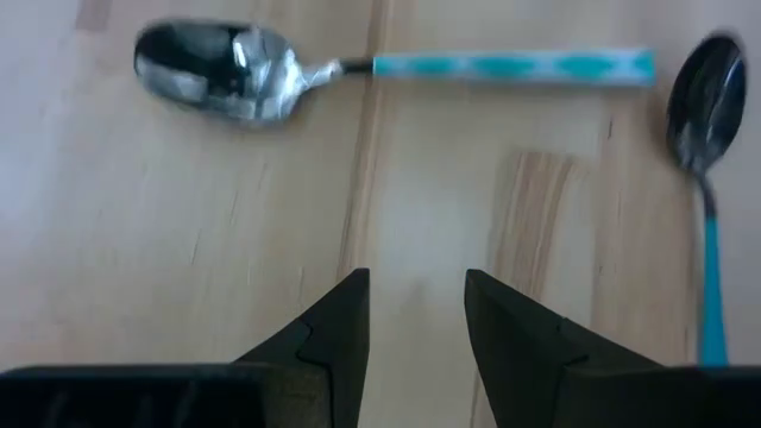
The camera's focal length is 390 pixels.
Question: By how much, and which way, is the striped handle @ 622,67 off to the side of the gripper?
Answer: Right: 8.8 centimeters

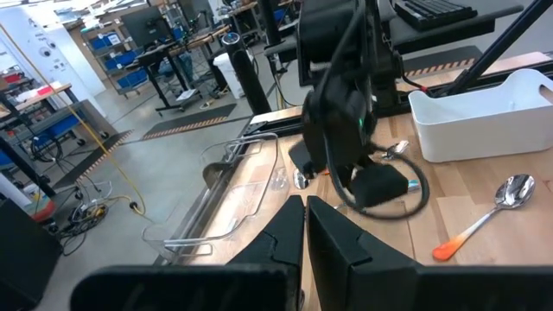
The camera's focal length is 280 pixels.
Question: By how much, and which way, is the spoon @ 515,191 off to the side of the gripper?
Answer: Right: 29.6 centimeters

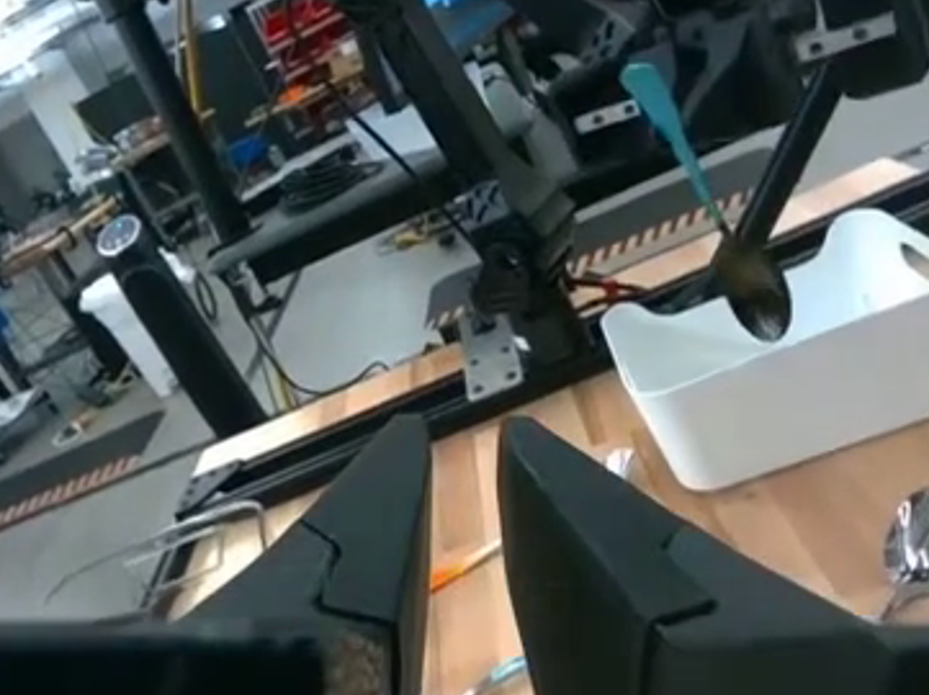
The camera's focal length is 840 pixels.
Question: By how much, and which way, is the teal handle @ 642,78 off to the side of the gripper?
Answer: Right: 11.1 centimeters

